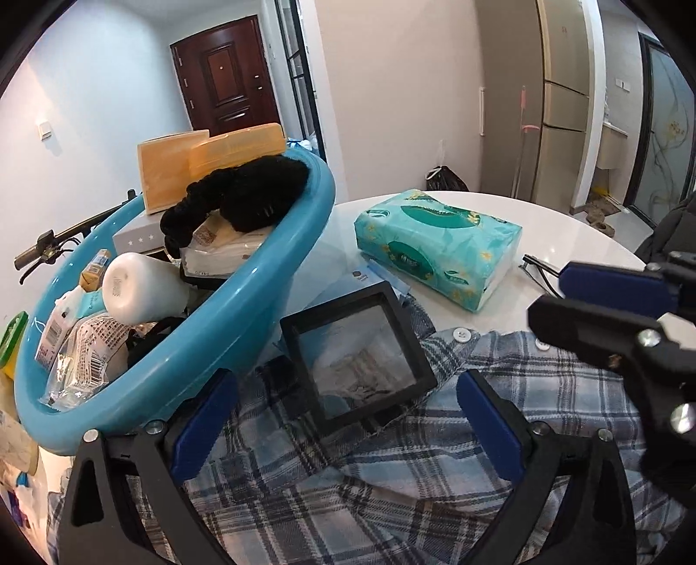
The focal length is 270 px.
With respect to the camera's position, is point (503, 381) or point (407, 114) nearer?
point (503, 381)

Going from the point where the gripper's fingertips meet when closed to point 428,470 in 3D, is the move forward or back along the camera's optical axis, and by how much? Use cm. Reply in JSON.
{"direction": "back", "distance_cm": 2.0}

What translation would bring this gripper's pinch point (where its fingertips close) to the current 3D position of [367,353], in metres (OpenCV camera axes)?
(0.012, 0.000, 0.022)

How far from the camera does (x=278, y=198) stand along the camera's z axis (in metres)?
0.127

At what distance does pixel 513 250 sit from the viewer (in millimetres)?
193

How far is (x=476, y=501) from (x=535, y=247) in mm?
243

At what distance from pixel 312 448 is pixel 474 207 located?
0.305 m

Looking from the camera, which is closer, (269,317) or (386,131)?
(269,317)

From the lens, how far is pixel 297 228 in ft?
0.365

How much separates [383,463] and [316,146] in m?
2.499

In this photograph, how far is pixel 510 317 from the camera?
0.577 feet

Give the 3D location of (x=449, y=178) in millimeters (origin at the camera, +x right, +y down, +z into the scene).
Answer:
(589, -671, 1378)

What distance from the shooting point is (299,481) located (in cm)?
11.8

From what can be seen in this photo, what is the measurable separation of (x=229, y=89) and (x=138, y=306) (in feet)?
12.736

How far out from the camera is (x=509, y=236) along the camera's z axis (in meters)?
0.182

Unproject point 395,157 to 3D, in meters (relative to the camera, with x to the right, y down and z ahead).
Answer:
(0.258, -0.739, 1.310)

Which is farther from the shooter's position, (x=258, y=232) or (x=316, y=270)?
(x=316, y=270)

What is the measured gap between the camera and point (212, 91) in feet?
7.924

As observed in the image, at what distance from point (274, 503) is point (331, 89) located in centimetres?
135.7

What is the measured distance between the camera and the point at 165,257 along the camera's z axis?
134mm

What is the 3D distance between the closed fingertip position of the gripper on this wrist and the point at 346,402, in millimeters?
25

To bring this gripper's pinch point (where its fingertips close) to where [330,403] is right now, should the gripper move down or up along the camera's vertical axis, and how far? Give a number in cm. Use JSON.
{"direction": "down", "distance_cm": 2.4}

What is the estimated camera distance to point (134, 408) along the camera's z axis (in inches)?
2.37

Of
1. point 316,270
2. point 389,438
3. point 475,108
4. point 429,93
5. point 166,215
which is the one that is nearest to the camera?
point 166,215

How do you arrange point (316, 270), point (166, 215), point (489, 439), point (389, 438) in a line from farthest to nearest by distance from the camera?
1. point (316, 270)
2. point (389, 438)
3. point (166, 215)
4. point (489, 439)

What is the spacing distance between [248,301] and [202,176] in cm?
8.3

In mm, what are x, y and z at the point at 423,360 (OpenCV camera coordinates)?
(42, 37, 142)
